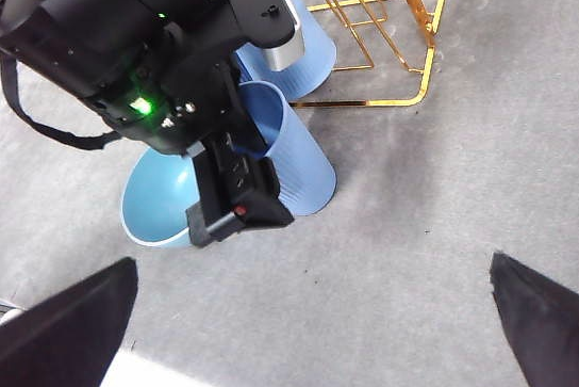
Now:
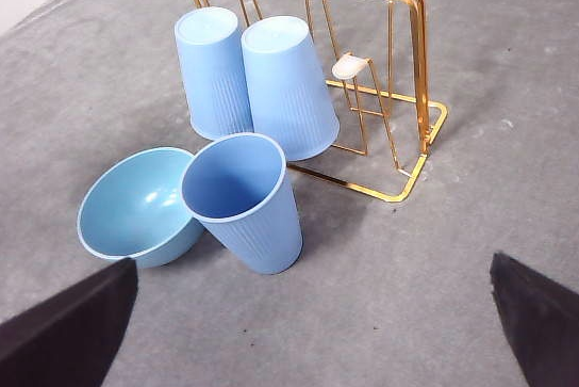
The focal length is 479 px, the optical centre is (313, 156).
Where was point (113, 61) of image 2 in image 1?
hidden
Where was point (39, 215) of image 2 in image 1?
[94, 226]
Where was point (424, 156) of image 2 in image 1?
[431, 47]
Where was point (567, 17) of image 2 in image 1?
out of view
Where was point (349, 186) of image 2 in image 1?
[365, 104]
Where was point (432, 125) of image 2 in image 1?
[432, 12]
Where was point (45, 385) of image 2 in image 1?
on the gripper
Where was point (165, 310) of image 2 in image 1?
[229, 275]
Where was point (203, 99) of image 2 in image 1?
hidden
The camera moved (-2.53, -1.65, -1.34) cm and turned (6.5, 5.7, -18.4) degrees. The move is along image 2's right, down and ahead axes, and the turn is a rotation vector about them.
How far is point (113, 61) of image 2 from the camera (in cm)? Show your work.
Match in image 1: hidden, so can't triangulate
Estimated depth ≈ 69.8 cm
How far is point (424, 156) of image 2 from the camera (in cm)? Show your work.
Match in image 1: (431, 47)
Lens distortion: small
Corrected for the turn = (431, 47) rotated by (-6.5, -5.7, 18.4) degrees = (400, 137)
Parallax in x = 400 - 424 = -24 px
Pixels from centre = 400 - 313 = 87 px
Depth = (focal length × move right - pixels from centre × move ahead) / parallax = (479 × (-2.53) - 87 × (-1.34)) / (-24) = (-1211.87 - (-116.58)) / (-24) = -1095.29 / (-24) = 45.6 cm
